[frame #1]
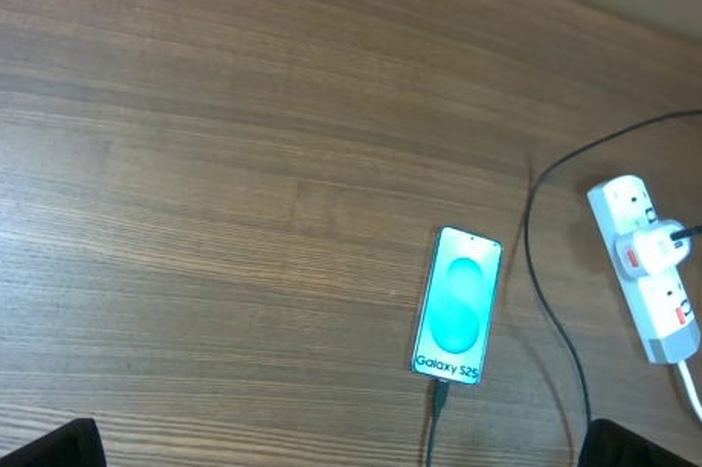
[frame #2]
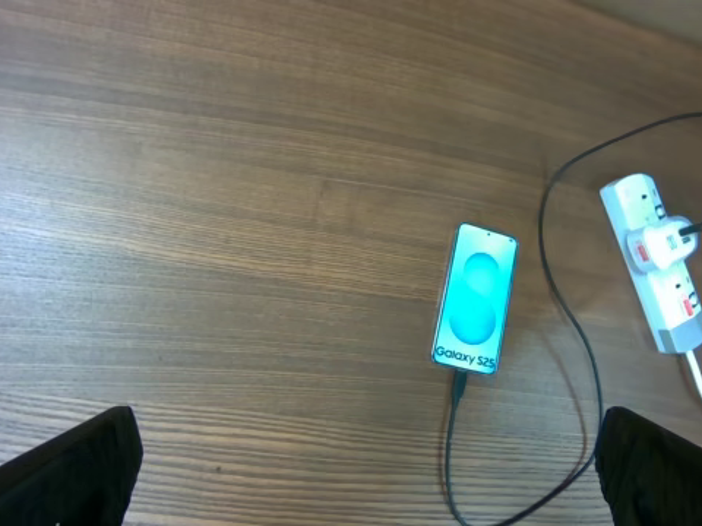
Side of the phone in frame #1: right.
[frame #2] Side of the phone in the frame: right.
